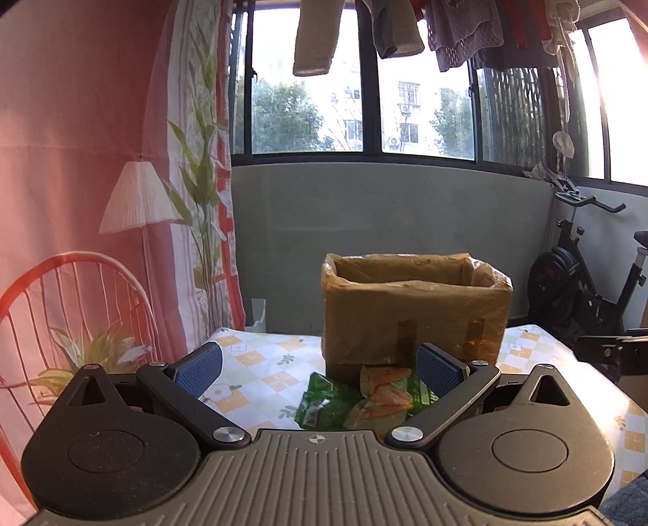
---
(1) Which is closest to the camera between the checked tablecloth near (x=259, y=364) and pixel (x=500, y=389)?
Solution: Pixel (x=500, y=389)
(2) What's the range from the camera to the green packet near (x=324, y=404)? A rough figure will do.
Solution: 375mm
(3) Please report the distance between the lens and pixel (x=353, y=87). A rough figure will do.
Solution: 1539mm
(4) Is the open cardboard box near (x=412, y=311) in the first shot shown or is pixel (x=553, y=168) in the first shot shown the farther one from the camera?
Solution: Pixel (x=553, y=168) in the first shot shown
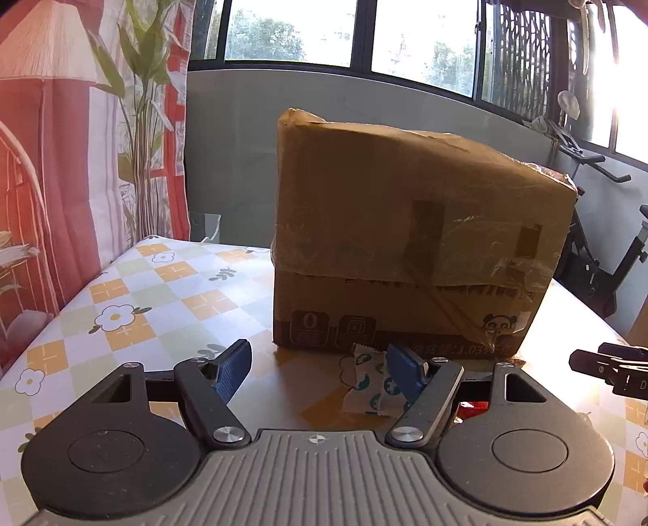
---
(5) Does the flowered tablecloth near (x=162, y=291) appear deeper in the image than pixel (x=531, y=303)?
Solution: Yes
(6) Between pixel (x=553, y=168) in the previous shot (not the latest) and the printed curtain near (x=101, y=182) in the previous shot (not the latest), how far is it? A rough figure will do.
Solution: 2482mm
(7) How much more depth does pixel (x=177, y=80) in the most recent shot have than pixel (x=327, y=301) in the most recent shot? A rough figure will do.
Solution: 297mm
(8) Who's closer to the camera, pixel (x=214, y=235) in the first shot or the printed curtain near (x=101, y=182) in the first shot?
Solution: The printed curtain near (x=101, y=182) in the first shot
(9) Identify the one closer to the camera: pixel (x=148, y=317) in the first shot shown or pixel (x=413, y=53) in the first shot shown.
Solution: Pixel (x=148, y=317) in the first shot shown
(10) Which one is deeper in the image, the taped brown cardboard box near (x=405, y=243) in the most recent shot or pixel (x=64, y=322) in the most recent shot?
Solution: Pixel (x=64, y=322) in the most recent shot
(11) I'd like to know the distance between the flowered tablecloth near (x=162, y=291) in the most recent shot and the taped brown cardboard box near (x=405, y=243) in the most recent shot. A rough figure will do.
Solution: 311mm
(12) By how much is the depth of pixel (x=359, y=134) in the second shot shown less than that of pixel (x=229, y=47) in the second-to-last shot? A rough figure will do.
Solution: 562mm
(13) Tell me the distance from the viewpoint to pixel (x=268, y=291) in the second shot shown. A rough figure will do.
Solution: 404mm
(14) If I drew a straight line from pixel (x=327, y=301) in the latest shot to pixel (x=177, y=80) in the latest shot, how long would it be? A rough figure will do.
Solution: 676mm
